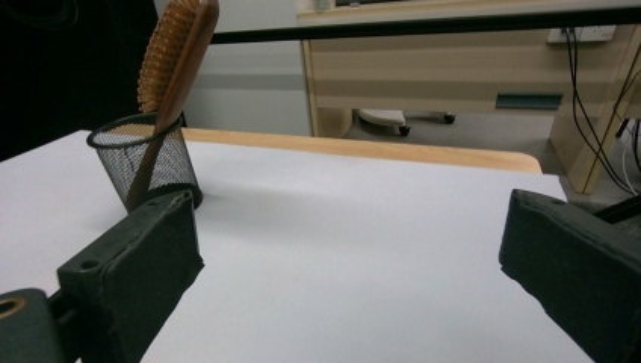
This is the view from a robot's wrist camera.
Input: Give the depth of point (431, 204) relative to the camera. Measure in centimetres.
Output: Depth: 33.5 centimetres.
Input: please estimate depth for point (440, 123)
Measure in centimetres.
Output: I'd say 209.1 centimetres.
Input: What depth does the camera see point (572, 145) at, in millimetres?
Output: Its depth is about 1427 millimetres.
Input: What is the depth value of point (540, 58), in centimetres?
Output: Approximately 116.3 centimetres.
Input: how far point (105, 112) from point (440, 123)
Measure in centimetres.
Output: Just about 186.3 centimetres.
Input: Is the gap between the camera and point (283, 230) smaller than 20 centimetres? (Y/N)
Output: N
